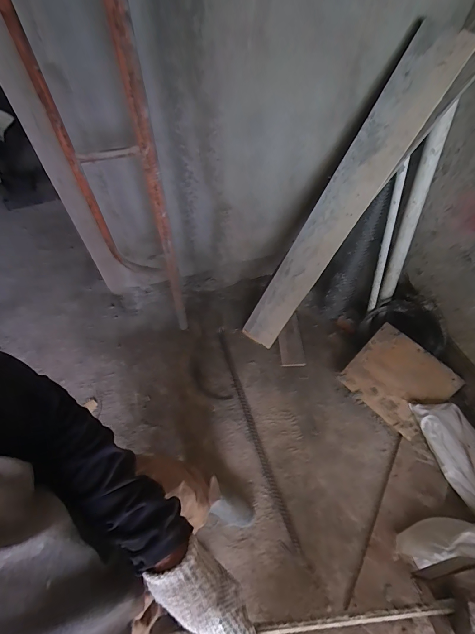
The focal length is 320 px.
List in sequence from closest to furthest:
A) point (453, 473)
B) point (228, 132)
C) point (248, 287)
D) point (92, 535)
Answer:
point (92, 535)
point (228, 132)
point (453, 473)
point (248, 287)

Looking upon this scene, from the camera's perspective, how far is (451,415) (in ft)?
4.079

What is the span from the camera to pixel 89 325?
1586 millimetres

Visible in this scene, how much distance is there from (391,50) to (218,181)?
633 mm

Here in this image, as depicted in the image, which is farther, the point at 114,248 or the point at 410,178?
the point at 410,178

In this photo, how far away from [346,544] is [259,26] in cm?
163.4

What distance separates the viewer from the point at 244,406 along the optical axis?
138.9 cm

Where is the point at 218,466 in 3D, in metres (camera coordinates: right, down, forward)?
(-0.077, 0.597, 1.240)

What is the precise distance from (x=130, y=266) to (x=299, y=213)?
2.522 feet

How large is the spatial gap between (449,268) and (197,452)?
1212mm

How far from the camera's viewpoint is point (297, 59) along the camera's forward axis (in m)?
0.952

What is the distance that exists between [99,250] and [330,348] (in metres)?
1.118

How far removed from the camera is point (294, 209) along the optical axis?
1.410 m

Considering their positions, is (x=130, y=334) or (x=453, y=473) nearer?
(x=453, y=473)

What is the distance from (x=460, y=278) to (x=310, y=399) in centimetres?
73.7

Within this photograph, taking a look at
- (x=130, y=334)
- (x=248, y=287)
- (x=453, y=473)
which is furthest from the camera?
(x=248, y=287)

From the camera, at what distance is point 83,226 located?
115.1cm

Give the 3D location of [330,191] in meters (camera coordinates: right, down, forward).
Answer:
(0.336, -0.455, 1.183)

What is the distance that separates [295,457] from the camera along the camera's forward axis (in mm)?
1276

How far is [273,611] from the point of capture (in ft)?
3.338

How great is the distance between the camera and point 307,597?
1033mm

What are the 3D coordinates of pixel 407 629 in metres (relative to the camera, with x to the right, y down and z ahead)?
(0.554, 1.021, 1.017)

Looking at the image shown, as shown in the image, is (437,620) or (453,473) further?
(453,473)
